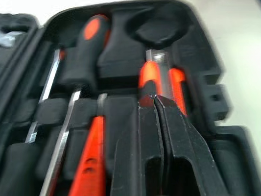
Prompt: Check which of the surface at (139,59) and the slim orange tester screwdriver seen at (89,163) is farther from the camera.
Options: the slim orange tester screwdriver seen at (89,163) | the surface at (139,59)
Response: the surface at (139,59)

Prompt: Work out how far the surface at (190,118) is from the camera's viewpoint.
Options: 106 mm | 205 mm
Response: 106 mm

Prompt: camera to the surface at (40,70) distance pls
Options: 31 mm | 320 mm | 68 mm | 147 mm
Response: 147 mm

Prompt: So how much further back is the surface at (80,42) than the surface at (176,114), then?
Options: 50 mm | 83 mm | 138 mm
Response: 83 mm

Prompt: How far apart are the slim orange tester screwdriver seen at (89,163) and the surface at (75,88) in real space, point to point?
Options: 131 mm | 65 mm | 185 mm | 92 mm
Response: 65 mm

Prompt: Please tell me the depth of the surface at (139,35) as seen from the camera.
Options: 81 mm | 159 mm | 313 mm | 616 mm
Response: 159 mm

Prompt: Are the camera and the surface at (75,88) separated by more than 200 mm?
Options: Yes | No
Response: No

